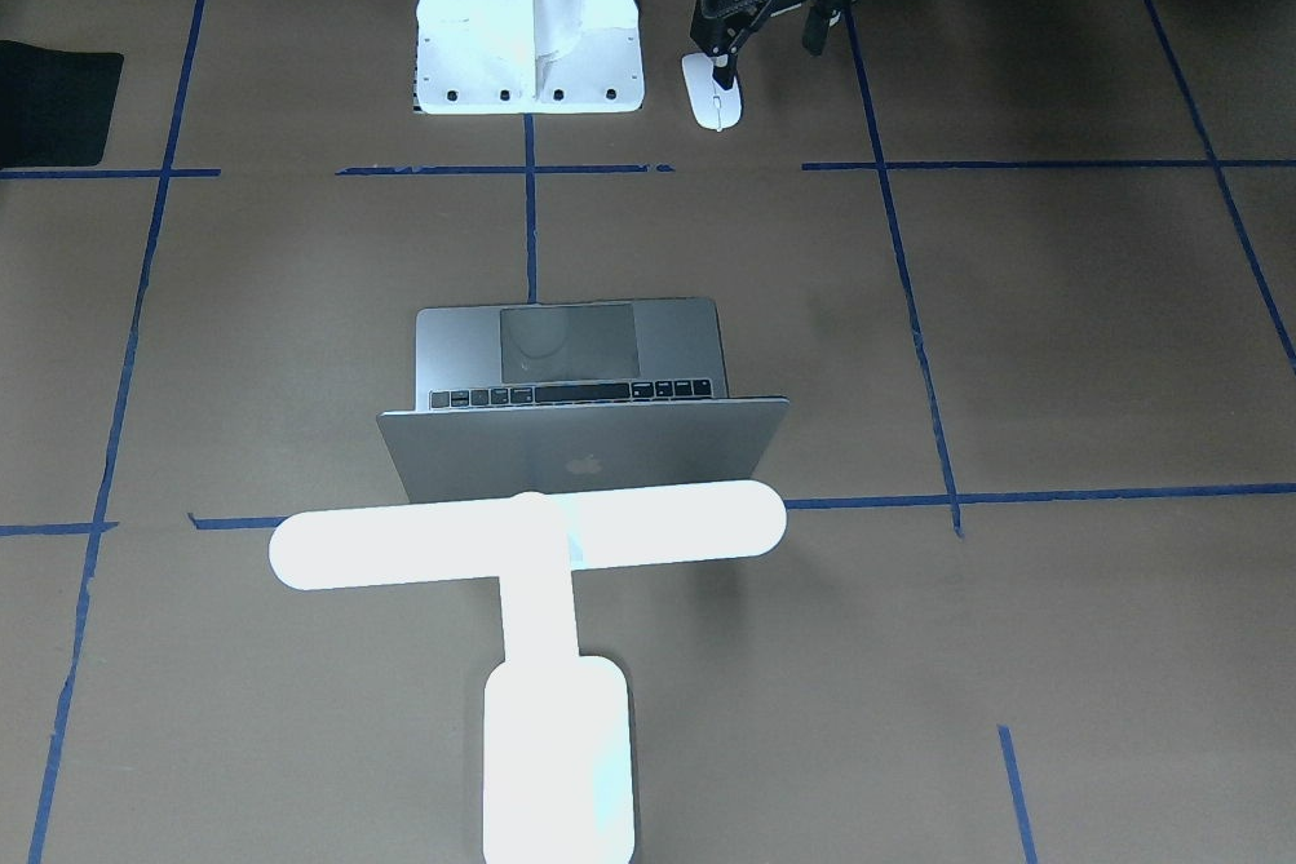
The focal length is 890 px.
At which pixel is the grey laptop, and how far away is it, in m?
(548, 397), 0.877 m
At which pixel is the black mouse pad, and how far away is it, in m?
(32, 106), 1.002 m
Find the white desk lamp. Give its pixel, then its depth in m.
(558, 765), 0.427 m
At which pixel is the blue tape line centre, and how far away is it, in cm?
(531, 225), 96.5 cm
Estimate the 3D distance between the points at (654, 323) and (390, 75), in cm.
44.5
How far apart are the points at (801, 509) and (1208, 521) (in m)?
0.40
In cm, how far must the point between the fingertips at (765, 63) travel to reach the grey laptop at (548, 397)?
36.1
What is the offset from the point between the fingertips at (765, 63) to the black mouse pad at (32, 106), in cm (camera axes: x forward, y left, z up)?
23.6, 77.8, 4.3
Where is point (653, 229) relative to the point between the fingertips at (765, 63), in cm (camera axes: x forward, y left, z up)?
20.6, 8.3, -10.1
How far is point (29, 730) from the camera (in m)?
0.74
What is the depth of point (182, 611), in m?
0.78
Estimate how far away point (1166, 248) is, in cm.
99.8
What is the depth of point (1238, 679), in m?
0.80
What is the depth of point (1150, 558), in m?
0.84
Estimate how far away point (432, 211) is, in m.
0.97
